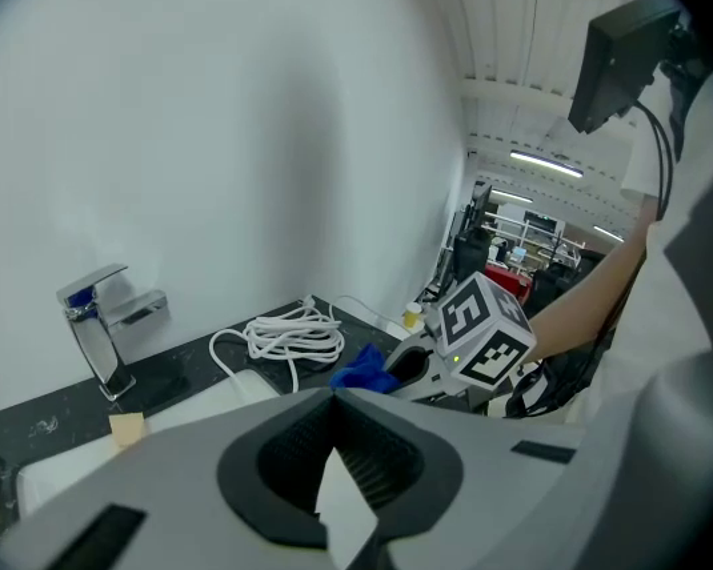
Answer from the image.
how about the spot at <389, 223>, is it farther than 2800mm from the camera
no
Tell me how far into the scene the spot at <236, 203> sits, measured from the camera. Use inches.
Looks like 17.2in.
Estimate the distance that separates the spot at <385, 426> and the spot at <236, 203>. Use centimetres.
I'd say 55.0cm.
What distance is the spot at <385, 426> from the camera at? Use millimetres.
Close to 67mm.
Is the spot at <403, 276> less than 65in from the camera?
no
